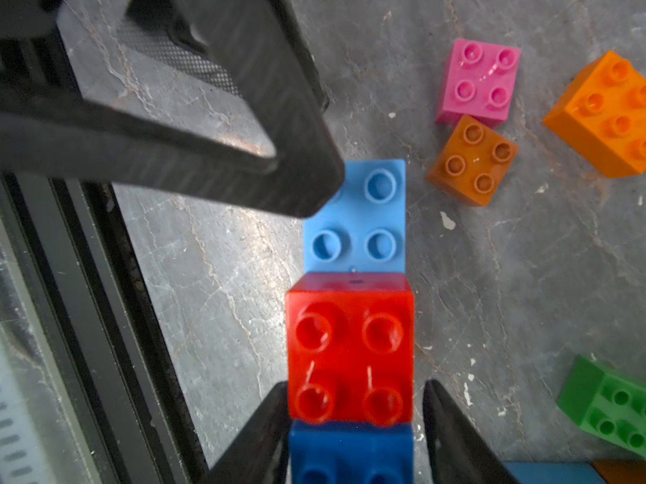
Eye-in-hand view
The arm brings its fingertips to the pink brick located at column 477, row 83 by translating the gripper 5.7 cm to the right, 9.1 cm up and 8.8 cm forward.
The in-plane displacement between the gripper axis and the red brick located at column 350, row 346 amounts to 0.2 cm to the left and 3.1 cm up.
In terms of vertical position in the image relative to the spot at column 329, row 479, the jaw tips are further up.
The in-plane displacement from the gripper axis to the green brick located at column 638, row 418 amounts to 14.4 cm to the right and 5.2 cm down.
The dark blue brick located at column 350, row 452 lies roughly 2.3 cm from the fingertips.
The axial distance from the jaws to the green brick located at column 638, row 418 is 2.6 cm.
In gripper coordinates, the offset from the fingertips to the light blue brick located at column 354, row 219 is 0.1 cm to the left, 5.5 cm up and 1.6 cm forward.
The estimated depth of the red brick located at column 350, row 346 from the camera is 7.3 cm.
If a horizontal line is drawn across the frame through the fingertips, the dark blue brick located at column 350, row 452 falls below it.
